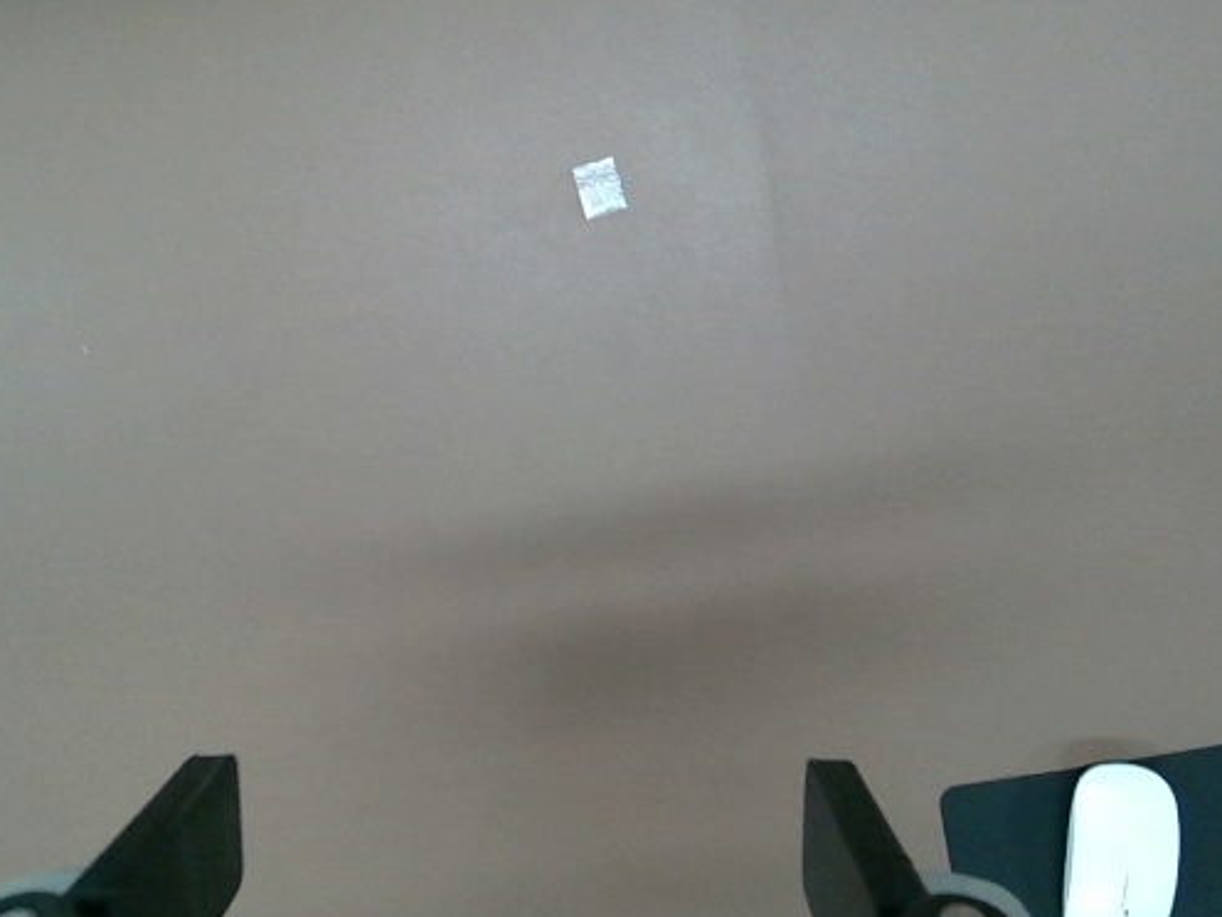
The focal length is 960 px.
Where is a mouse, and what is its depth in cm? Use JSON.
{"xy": [1119, 851], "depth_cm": 53.1}
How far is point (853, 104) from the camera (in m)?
0.52
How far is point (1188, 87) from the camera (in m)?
0.50
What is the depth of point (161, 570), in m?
0.58
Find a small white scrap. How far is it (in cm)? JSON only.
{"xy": [597, 188], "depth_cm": 53.4}
